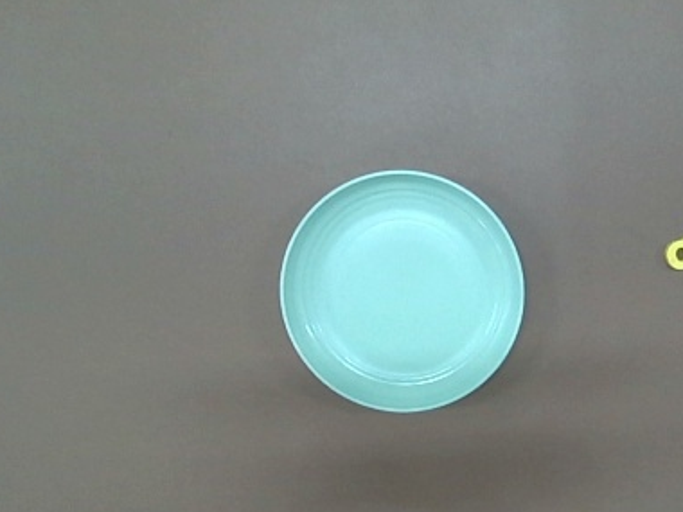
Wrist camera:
**Width of the green plate please. Tell me briefly.**
Something like 20 cm.

**Can you tell how far the green plate is from the camera? Tell me briefly.**
59 cm or so.

